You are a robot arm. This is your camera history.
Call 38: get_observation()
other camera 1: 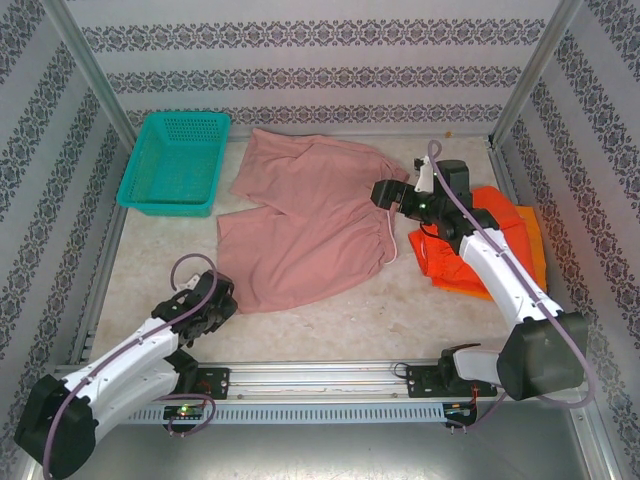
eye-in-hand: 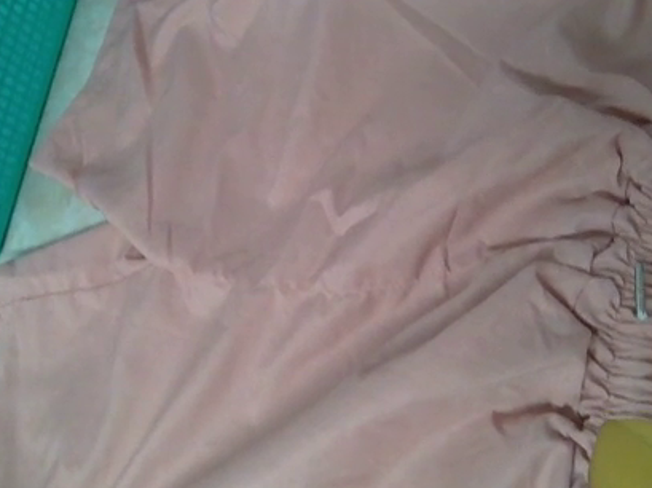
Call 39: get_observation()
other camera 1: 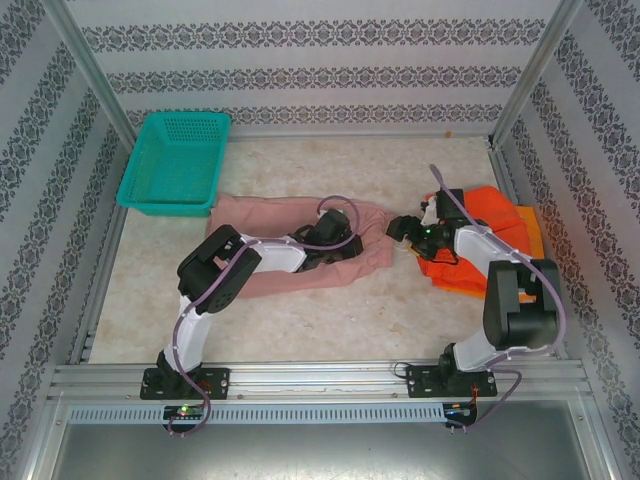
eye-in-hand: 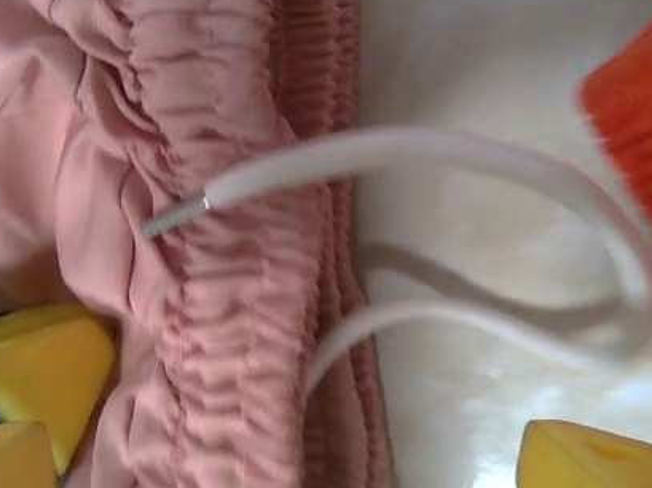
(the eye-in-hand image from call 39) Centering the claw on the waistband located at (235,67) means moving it 1 centimetre left and 5 centimetres up.
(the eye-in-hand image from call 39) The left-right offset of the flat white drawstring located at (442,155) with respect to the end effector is 3 centimetres right.
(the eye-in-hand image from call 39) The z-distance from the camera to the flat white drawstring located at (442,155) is 13 centimetres.
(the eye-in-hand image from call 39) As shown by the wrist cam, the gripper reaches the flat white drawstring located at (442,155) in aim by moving up.
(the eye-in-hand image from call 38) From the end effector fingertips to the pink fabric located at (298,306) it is 26 centimetres.
